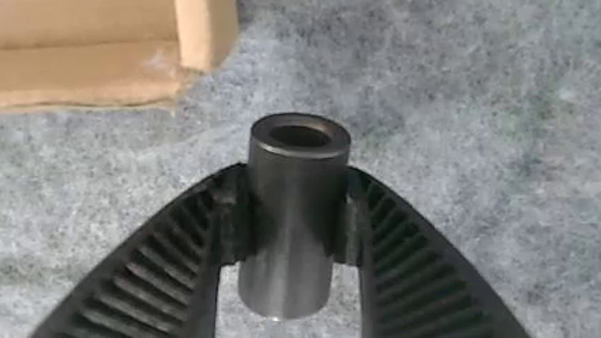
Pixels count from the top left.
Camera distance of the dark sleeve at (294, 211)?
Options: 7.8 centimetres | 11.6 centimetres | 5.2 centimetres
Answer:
11.6 centimetres
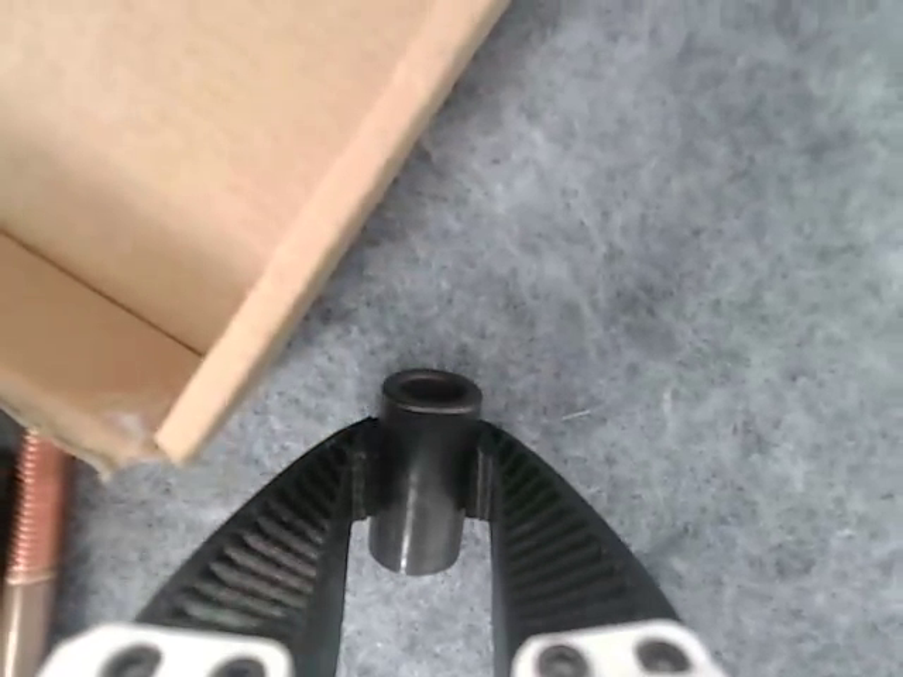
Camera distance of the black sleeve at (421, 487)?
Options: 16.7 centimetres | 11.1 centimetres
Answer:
11.1 centimetres
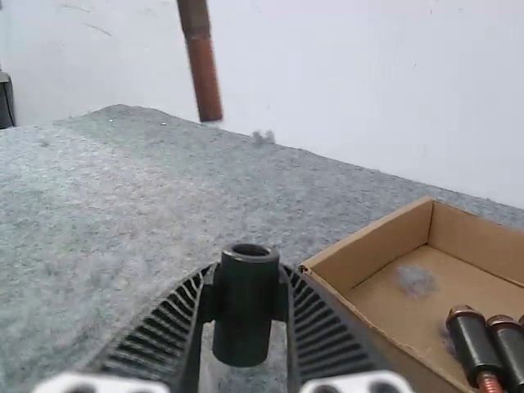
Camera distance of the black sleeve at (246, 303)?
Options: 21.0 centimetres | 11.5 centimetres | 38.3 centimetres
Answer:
11.5 centimetres
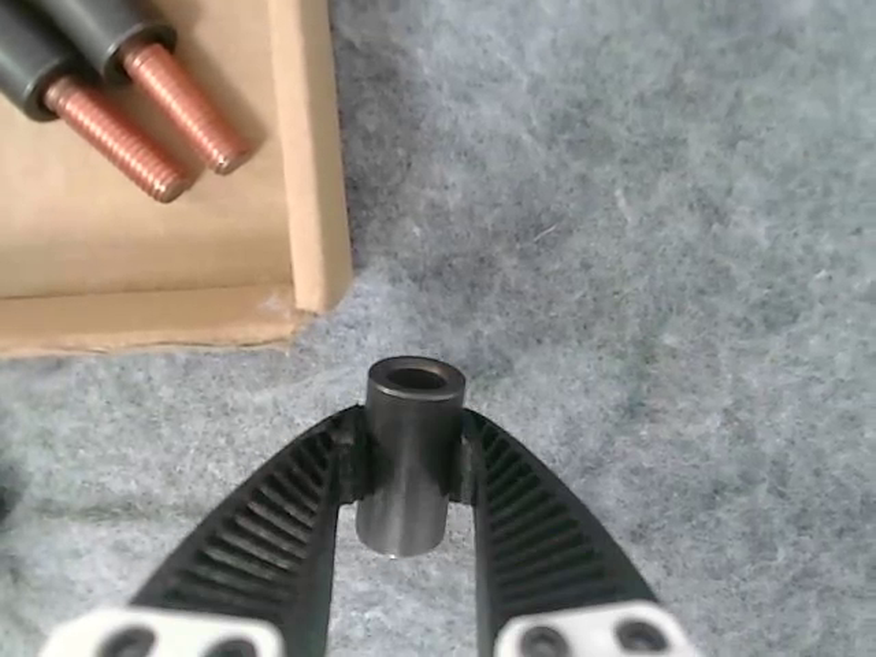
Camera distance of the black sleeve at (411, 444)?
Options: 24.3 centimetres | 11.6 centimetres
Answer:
11.6 centimetres
